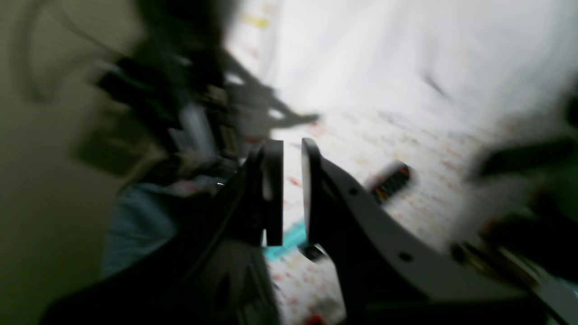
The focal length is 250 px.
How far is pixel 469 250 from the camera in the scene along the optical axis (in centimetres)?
65.1

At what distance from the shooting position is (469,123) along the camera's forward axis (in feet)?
1.082

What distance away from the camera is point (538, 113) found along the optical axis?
1.363 feet

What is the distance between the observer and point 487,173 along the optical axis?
42.1 centimetres

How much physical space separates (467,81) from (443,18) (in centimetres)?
9.1

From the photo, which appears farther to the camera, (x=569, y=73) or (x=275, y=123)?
(x=569, y=73)

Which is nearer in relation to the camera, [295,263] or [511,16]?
[511,16]

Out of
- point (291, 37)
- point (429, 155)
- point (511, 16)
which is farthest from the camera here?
point (429, 155)

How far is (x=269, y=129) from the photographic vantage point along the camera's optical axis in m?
0.228

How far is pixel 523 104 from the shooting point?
0.377 metres

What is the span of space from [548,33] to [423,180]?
0.231 metres

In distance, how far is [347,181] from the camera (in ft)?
0.272

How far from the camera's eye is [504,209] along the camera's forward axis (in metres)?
0.613

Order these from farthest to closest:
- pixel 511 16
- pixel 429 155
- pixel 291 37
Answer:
1. pixel 429 155
2. pixel 511 16
3. pixel 291 37

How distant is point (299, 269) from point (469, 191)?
36.3 centimetres

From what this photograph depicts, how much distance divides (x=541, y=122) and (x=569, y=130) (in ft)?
0.480

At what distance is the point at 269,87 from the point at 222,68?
0.040 m

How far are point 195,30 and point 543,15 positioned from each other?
374 millimetres

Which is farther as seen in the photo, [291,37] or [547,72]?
[547,72]

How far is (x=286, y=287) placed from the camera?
38.3 centimetres

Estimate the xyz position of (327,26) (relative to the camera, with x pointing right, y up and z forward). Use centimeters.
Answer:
(2.9, 10.7, 19.3)

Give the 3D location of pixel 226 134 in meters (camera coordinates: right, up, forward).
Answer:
(-0.054, 0.024, 0.211)

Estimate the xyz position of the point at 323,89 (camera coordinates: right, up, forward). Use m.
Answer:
(0.031, 0.066, 0.223)
